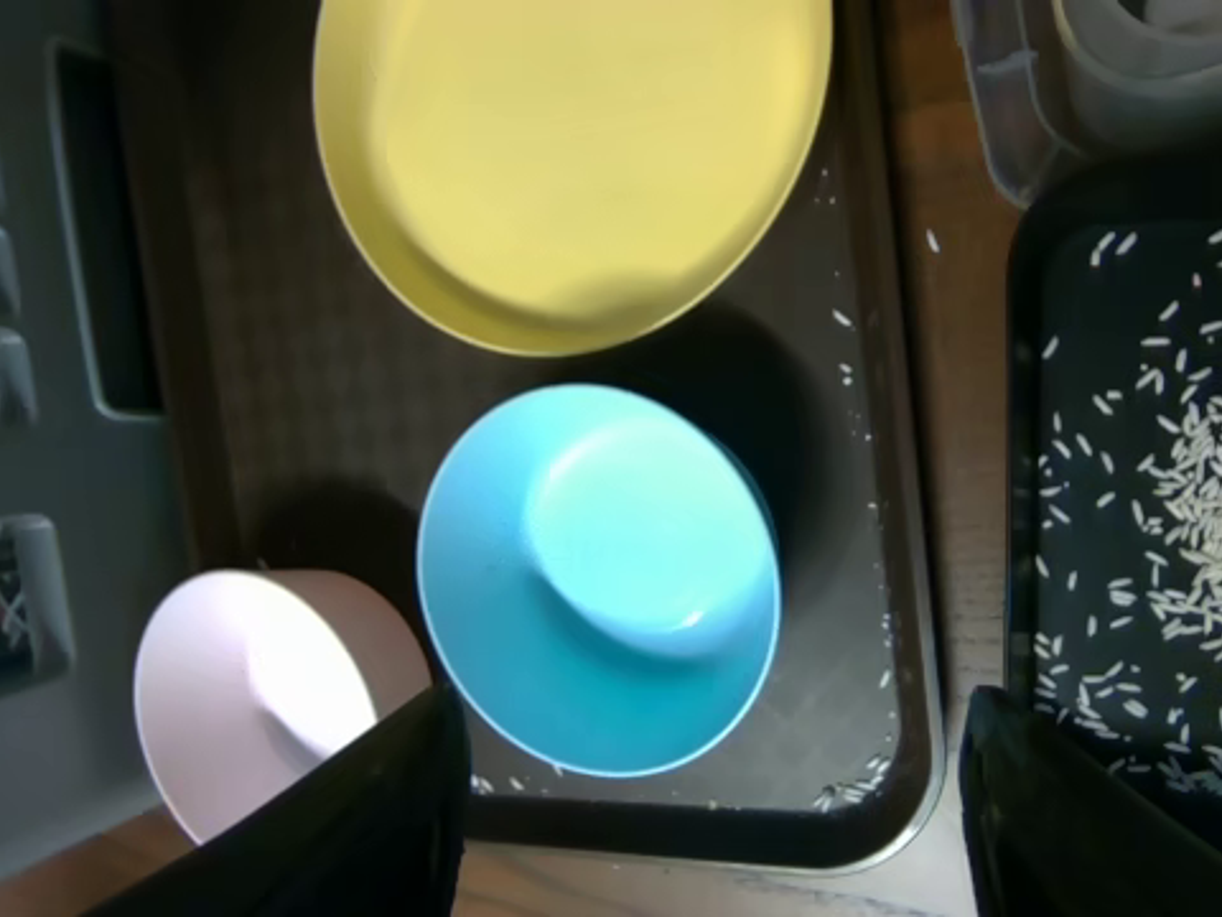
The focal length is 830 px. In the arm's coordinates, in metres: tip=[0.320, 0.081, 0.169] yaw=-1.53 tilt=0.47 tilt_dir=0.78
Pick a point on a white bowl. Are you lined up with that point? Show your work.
White bowl: at (281, 661)
Spot straight below the gripper: (887, 519)
Gap right in the picture ~ -0.246 m
Gap up in the picture ~ -0.075 m
Picture right, in the arm's axes = (cos(yaw), sin(yaw)) = (cos(-1.53), sin(-1.53)) = (0.041, -0.999)
Picture up, in the arm's axes = (-sin(yaw), cos(yaw)) = (0.999, 0.041)
Move = gap right * picture right + gap up * picture up = -0.246 * (0.041, -0.999) + (-0.075) * (0.999, 0.041) = (-0.085, 0.243) m
Target = tip + move = (0.320, 0.081) + (-0.085, 0.243) = (0.235, 0.324) m
Length of the move = sqrt((-0.085)**2 + 0.243**2) = 0.257 m
Lined up (within 0.02 m)? 0.257 >= 0.02, so no
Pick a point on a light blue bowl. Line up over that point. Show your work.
Light blue bowl: at (596, 543)
Spot straight below the gripper: (887, 519)
Gap right in the picture ~ -0.100 m
Gap up in the picture ~ -0.015 m
Picture right, in the arm's axes = (cos(yaw), sin(yaw)) = (cos(-1.53), sin(-1.53)) = (0.041, -0.999)
Picture up, in the arm's axes = (-sin(yaw), cos(yaw)) = (0.999, 0.041)
Move = gap right * picture right + gap up * picture up = -0.100 * (0.041, -0.999) + (-0.015) * (0.999, 0.041) = (-0.019, 0.099) m
Target = tip + move = (0.320, 0.081) + (-0.019, 0.099) = (0.301, 0.180) m
Length of the move = sqrt((-0.019)**2 + 0.099**2) = 0.101 m
Lined up before moving (within 0.02 m)? 0.101 >= 0.02, so no
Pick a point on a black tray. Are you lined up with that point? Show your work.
Black tray: at (324, 396)
Spot straight below the gripper: (887, 519)
Gap right in the picture ~ -0.221 m
Gap up in the picture ~ 0.036 m
Picture right, in the arm's axes = (cos(yaw), sin(yaw)) = (cos(-1.53), sin(-1.53)) = (0.041, -0.999)
Picture up, in the arm's axes = (-sin(yaw), cos(yaw)) = (0.999, 0.041)
Move = gap right * picture right + gap up * picture up = -0.221 * (0.041, -0.999) + 0.036 * (0.999, 0.041) = (0.027, 0.222) m
Target = tip + move = (0.320, 0.081) + (0.027, 0.222) = (0.347, 0.303) m
Length of the move = sqrt(0.027**2 + 0.222**2) = 0.224 m
Lined up (within 0.02 m)? 0.224 >= 0.02, so no
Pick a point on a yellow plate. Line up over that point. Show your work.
Yellow plate: at (563, 138)
Spot straight below the gripper: (887, 519)
Gap right in the picture ~ -0.109 m
Gap up in the picture ~ 0.124 m
Picture right, in the arm's axes = (cos(yaw), sin(yaw)) = (cos(-1.53), sin(-1.53)) = (0.041, -0.999)
Picture up, in the arm's axes = (-sin(yaw), cos(yaw)) = (0.999, 0.041)
Move = gap right * picture right + gap up * picture up = -0.109 * (0.041, -0.999) + 0.124 * (0.999, 0.041) = (0.119, 0.114) m
Target = tip + move = (0.320, 0.081) + (0.119, 0.114) = (0.439, 0.195) m
Length of the move = sqrt(0.119**2 + 0.114**2) = 0.165 m
Lined up before moving (within 0.02 m)? 0.165 >= 0.02, so no
